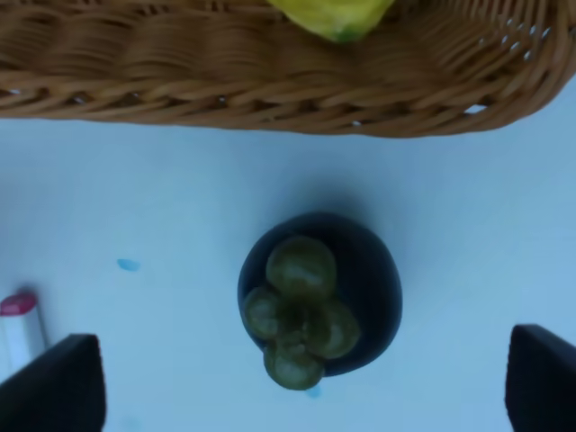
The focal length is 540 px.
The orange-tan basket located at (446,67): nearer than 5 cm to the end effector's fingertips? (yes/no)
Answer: No.
